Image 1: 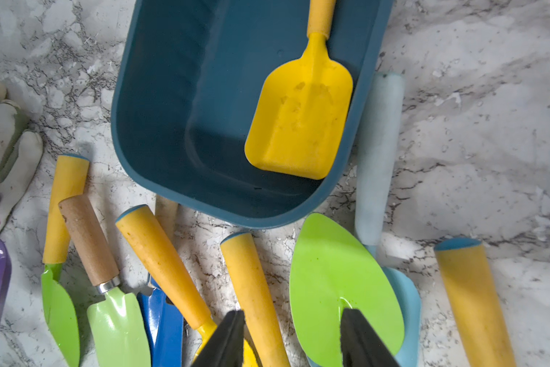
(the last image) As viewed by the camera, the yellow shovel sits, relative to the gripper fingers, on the left.
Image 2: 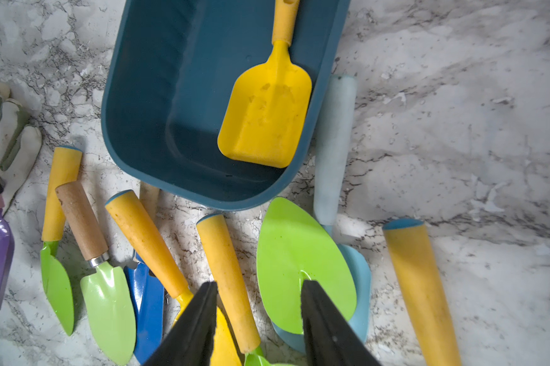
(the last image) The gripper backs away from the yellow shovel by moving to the right.
